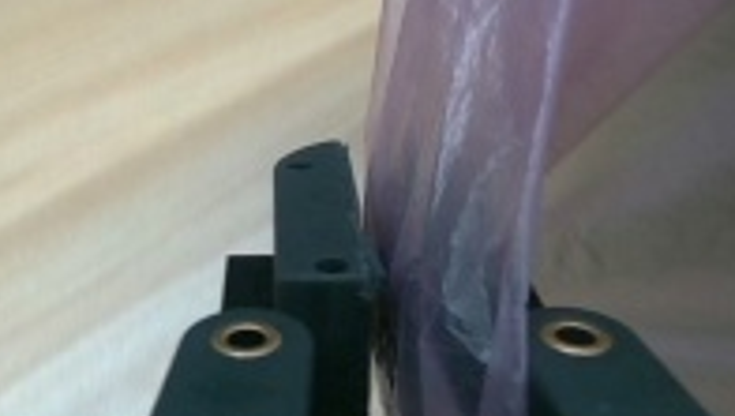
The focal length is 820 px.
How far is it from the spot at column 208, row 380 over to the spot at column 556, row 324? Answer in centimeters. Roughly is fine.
Roughly 3 centimeters in a straight line.

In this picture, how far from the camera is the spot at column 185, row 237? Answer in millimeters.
The depth is 237 millimeters.

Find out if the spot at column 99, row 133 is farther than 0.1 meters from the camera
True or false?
True

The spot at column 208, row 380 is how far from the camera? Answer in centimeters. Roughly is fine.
Somewhere near 7 centimeters.

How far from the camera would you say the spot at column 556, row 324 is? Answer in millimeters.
Close to 80 millimeters.

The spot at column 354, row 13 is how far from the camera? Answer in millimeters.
Its depth is about 320 millimeters.

